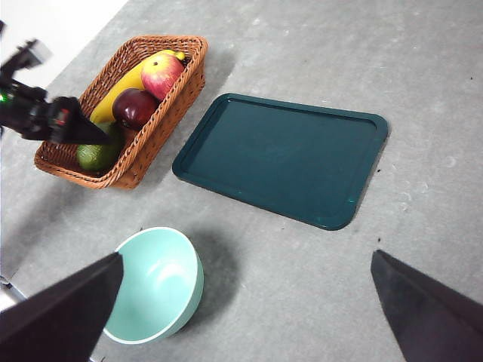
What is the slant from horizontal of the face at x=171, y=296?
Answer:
2°
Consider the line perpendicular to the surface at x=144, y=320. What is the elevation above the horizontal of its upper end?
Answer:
38°
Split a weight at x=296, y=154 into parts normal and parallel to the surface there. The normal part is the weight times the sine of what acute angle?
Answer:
90°
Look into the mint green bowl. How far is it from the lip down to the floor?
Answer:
5.4 cm
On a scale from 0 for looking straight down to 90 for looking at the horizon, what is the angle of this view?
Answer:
38°
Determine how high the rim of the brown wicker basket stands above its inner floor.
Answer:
5.1 cm
